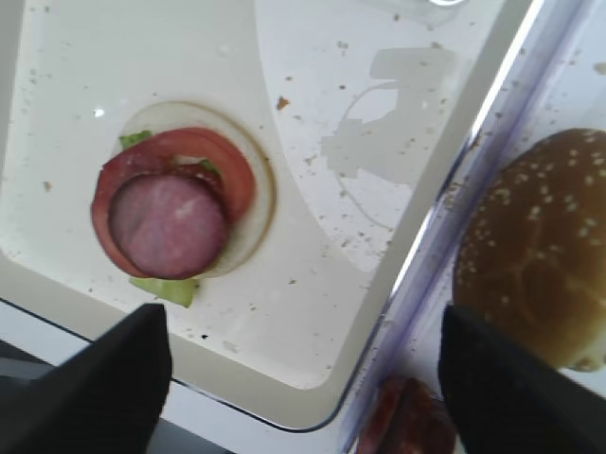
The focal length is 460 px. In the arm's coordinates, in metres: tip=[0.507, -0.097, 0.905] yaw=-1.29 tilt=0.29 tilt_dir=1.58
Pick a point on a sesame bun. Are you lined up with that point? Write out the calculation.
Sesame bun: pixel (540, 256)
Where the gripper would land: (372, 205)
Gap right in the picture ≈ 0.062 m
Gap up in the picture ≈ 0.012 m (measured in the arm's xy plane; from this camera angle, the point appears below the landing spot)
Picture right, in the arm's axes = (cos(yaw), sin(yaw)) = (cos(-1.29), sin(-1.29)) = (0.277, -0.961)
Picture up, in the arm's axes = (-sin(yaw), cos(yaw)) = (0.961, 0.277)
Move = gap right · picture right + gap up · picture up = 0.062 · (0.277, -0.961) + 0.012 · (0.961, 0.277) = (0.029, -0.056) m
Goal = tip + move = (0.507, -0.097) + (0.029, -0.056) = (0.536, -0.153) m
Distance to move = √(0.029² + (-0.056)²) = 0.063 m
Lined up (within 0.02 m)? 0.063 ≥ 0.02, so no
